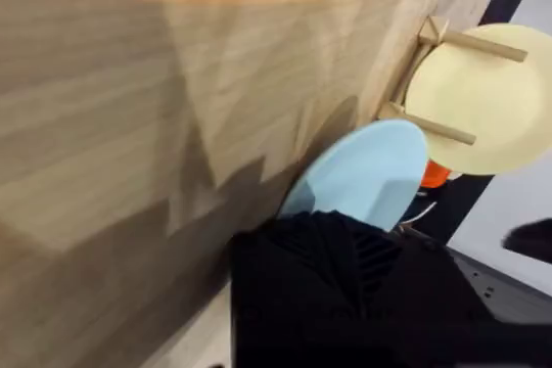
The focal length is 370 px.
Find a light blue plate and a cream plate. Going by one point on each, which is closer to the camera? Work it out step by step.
Light blue plate: pixel (358, 174), depth ≈ 20.7 cm
Cream plate: pixel (480, 97), depth ≈ 28.8 cm
Depths: 20.7 < 28.8
Answer: light blue plate
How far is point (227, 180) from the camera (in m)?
0.12
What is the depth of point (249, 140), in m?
0.12
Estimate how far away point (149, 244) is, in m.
0.10
